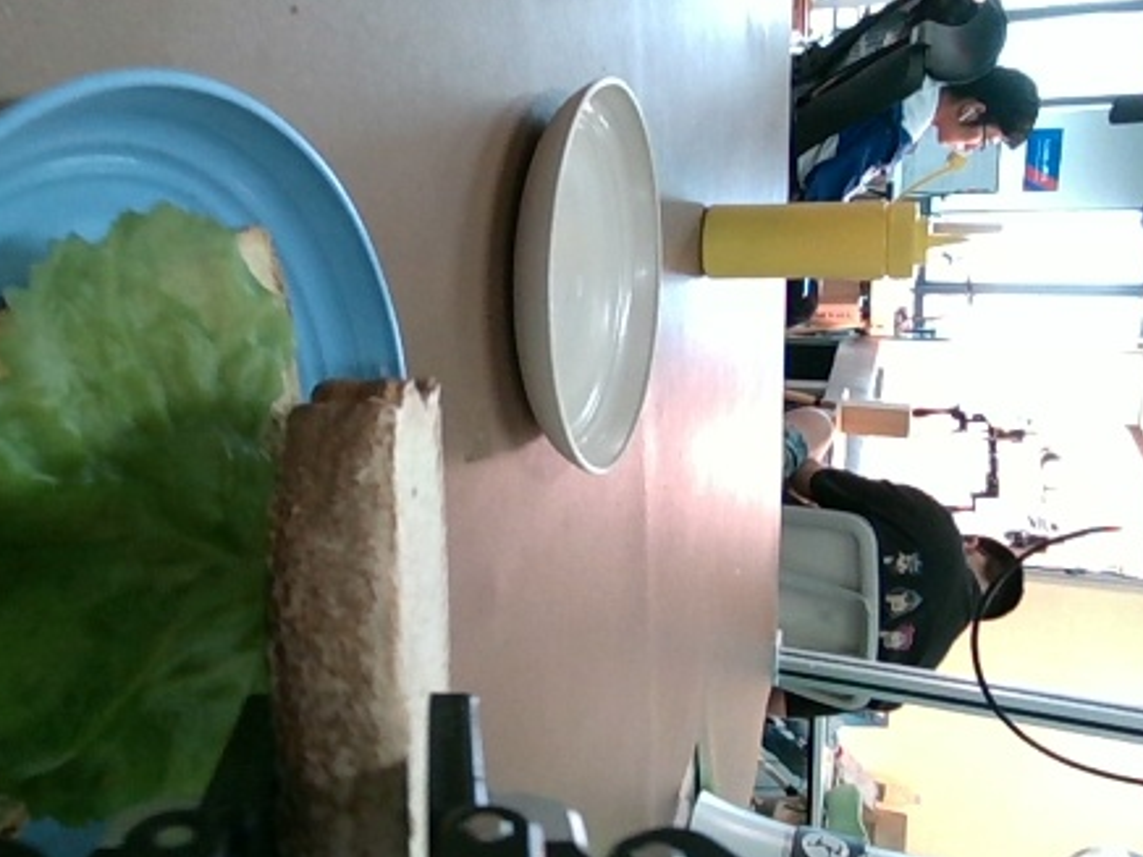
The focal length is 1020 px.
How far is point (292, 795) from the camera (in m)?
0.127
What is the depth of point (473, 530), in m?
0.443
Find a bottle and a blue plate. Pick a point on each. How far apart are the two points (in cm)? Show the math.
Bottle: pixel (777, 239), depth ≈ 82.9 cm
Blue plate: pixel (100, 148), depth ≈ 21.9 cm
Offset in the image plane ≈ 36.1 cm
Depth offset = 82.9 - 21.9 = 61.0 cm
Distance = √(offset in the image plane² + depth offset²) = √(36.1² + 61.0²) = 70.9 cm
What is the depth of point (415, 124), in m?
0.375
